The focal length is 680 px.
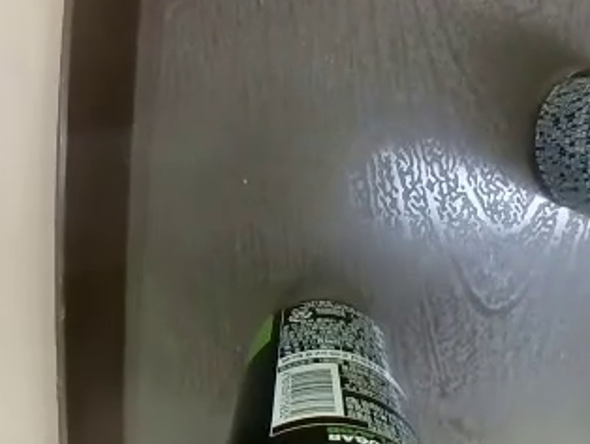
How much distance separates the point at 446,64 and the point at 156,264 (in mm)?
124

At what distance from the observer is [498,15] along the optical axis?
0.226 m

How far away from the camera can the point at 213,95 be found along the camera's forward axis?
23.1 cm

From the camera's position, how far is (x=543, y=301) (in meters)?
0.245

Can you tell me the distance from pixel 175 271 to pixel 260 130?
0.192 feet

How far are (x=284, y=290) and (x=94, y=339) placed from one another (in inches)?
2.79

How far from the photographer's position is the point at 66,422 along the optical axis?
0.229m

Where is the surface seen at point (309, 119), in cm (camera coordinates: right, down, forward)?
(0.5, -3.5, 23.3)

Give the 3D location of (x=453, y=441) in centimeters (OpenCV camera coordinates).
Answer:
(6.4, 8.5, 25.5)

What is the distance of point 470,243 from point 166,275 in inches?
4.34

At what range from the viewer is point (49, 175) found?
236 mm

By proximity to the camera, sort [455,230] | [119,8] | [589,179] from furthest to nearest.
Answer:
[455,230]
[119,8]
[589,179]

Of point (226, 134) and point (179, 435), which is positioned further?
point (179, 435)

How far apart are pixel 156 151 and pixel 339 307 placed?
8.4 centimetres

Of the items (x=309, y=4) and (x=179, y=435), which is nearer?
(x=309, y=4)

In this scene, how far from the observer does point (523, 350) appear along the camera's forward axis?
249 millimetres

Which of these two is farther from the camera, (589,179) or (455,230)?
(455,230)

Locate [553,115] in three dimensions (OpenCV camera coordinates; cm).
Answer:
(8.4, -3.6, 21.1)

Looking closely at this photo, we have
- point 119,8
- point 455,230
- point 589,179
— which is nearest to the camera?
point 589,179

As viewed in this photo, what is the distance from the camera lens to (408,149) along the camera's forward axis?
0.235 metres

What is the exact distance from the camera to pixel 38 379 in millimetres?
250

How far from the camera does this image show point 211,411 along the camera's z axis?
0.253 metres

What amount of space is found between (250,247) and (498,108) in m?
0.101
